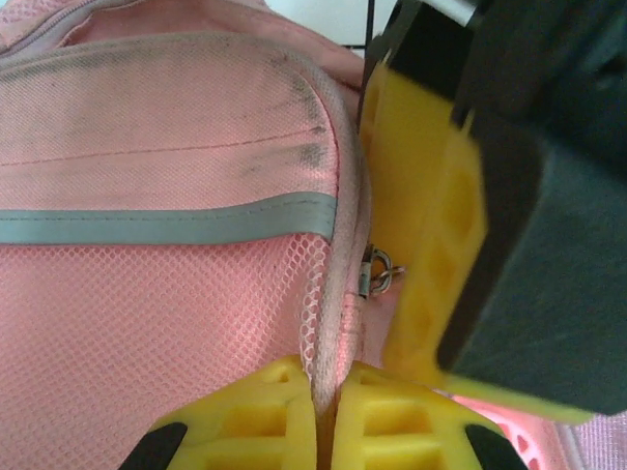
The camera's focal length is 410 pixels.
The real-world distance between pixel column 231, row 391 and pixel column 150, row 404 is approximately 5 cm.
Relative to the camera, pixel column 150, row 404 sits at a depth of 11 cm.
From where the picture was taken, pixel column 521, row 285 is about 5 cm away.
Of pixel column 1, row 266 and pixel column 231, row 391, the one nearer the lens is pixel column 231, row 391.
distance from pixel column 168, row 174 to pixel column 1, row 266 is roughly 7 cm
